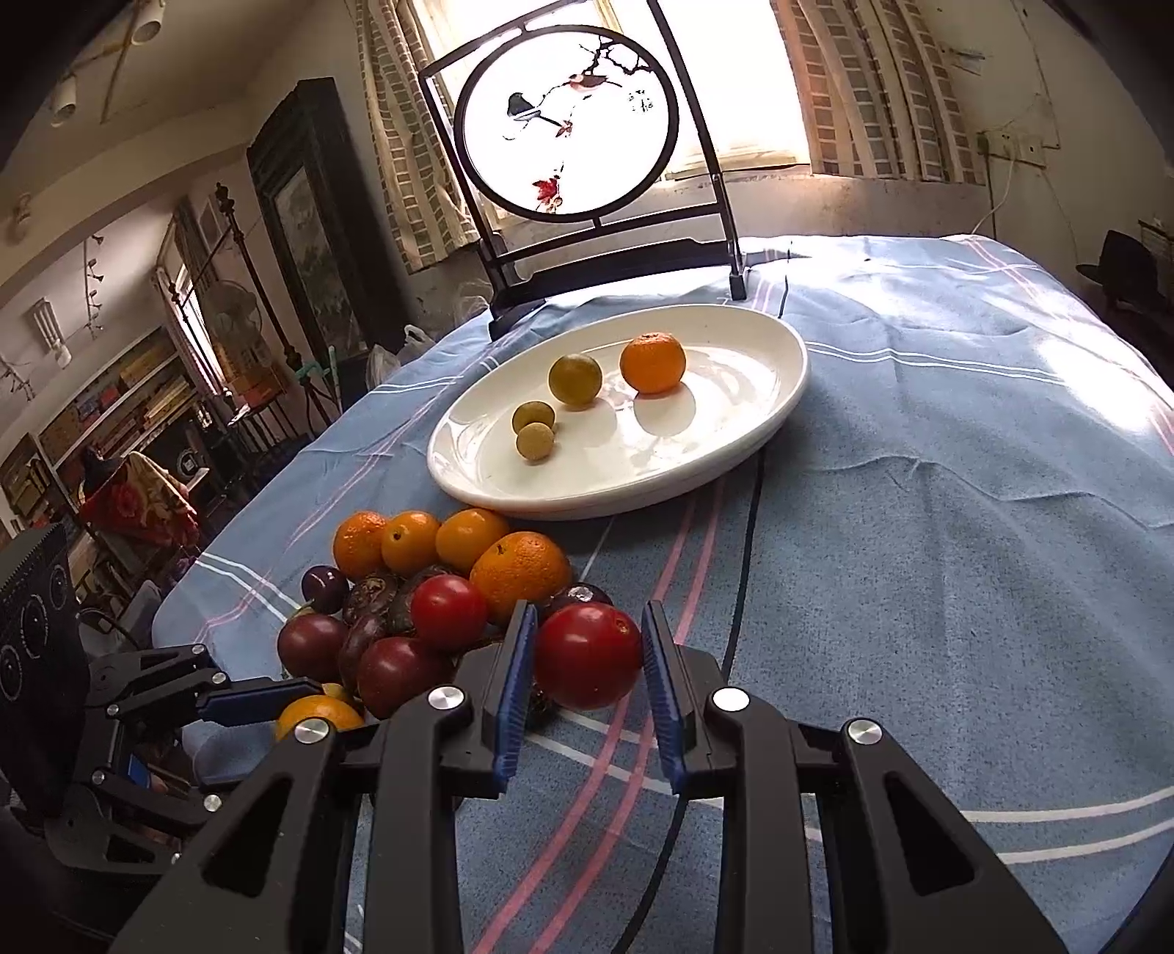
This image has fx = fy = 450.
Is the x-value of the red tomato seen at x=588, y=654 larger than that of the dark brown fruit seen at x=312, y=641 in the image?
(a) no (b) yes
b

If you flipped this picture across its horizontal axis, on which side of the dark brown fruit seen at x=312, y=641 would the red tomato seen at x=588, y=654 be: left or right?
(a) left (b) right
b

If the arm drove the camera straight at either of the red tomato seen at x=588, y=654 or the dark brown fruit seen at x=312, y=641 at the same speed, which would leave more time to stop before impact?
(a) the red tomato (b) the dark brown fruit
b

